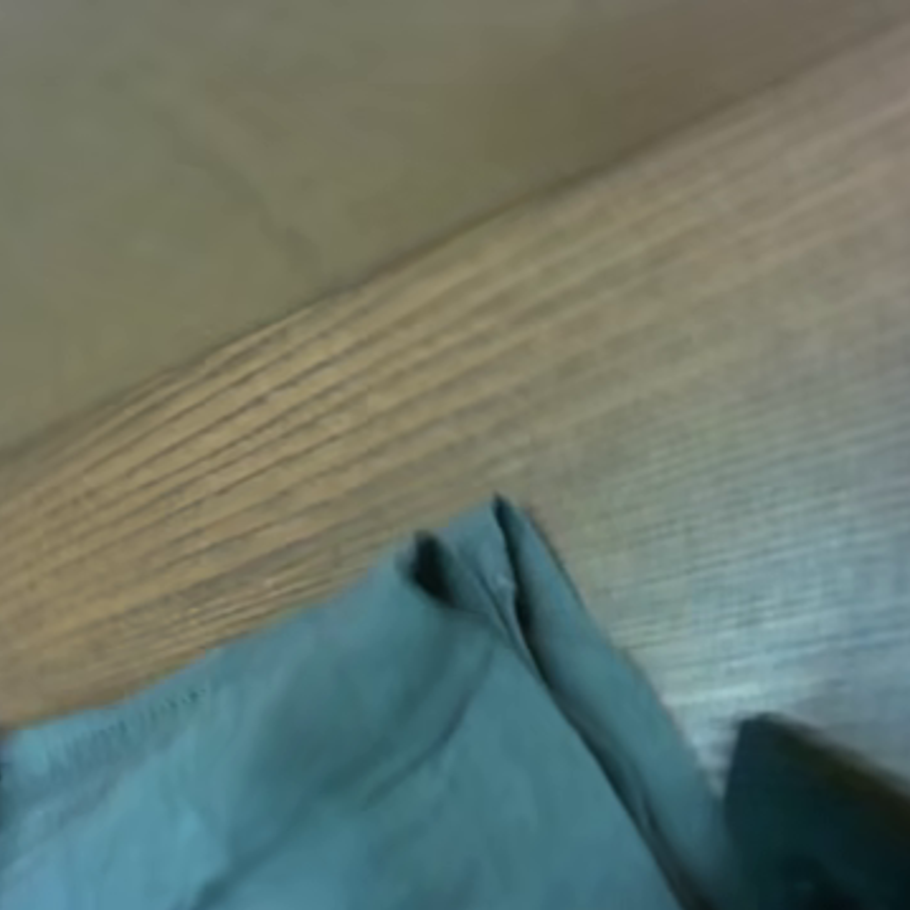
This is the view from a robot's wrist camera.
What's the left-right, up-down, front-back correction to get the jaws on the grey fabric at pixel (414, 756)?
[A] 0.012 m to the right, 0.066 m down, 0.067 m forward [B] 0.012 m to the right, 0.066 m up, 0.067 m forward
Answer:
A
